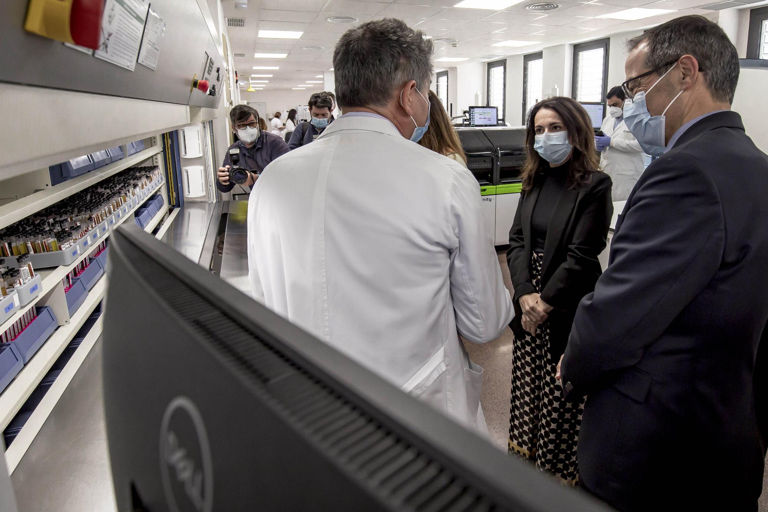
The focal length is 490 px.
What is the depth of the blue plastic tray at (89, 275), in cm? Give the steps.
Edges: (82, 283), (100, 265)
True size ≈ 10.5 cm
Size in the image = √((100 − 82)² + (283 − 265)²) = 25 px
Depth = focal length × true size ÷ size in the image = 490 × 10.5 ÷ 25 = 205.8 cm
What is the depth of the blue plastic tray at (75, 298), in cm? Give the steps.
Edges: (79, 279), (70, 317)
True size ≈ 14.6 cm
Size in the image = √((79 − 70)² + (317 − 279)²) = 39 px
Depth = focal length × true size ÷ size in the image = 490 × 14.6 ÷ 39 = 183.4 cm
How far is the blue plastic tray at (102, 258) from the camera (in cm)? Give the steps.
Edges: (104, 248), (103, 271)
True size ≈ 10.4 cm
Size in the image = √((104 − 103)² + (271 − 248)²) = 23 px
Depth = focal length × true size ÷ size in the image = 490 × 10.4 ÷ 23 = 221.6 cm
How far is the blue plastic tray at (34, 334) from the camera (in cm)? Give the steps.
Edges: (52, 310), (19, 352)
True size ≈ 15.8 cm
Size in the image = √((52 − 19)² + (352 − 310)²) = 53 px
Depth = focal length × true size ÷ size in the image = 490 × 15.8 ÷ 53 = 146.1 cm
